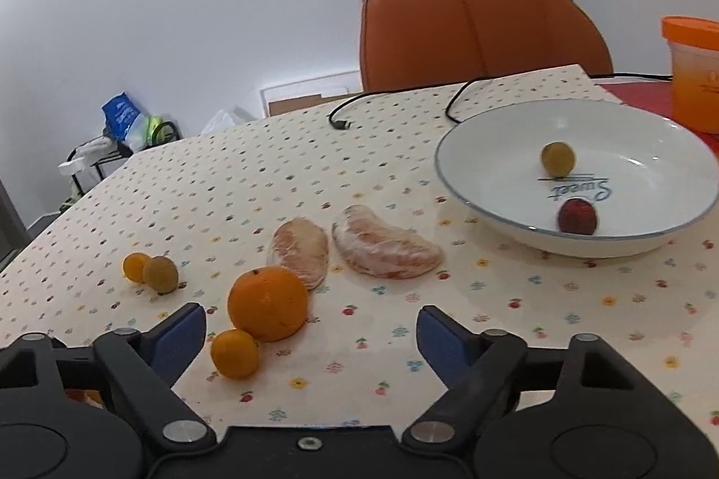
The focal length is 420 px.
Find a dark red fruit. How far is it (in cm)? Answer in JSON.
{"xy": [575, 214], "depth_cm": 21.0}
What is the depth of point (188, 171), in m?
0.506
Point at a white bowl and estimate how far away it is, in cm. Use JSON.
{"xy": [651, 179], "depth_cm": 23.4}
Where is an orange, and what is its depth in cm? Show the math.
Pixel: (268, 301)
Edges: (229, 315), (307, 293)
Span in the image = √((307 − 229)² + (315 − 293)²) = 81 px
Real span ≈ 4.3 cm
Distance from the camera = focal length × real span / span in the image = 420 × 4.3 / 81 = 22.3 cm
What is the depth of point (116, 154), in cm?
201.0
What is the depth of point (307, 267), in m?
0.257
